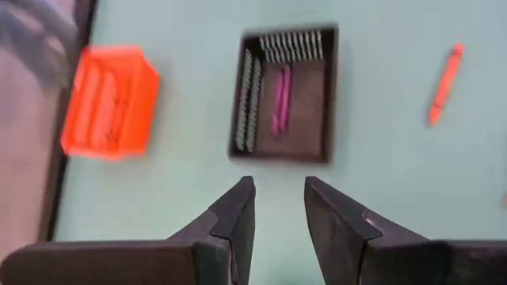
After a pan to centre the orange bin at (116,80) that goes twice as far as needed, on which side of centre does the orange bin at (116,80) end up, left or right? right
Were the photo reflected across its vertical midline, where would the orange bin at (116,80) end up, left or right? right
If the orange crayon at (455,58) were slid straight up to the top edge of the photo, would it still be in the right half? yes
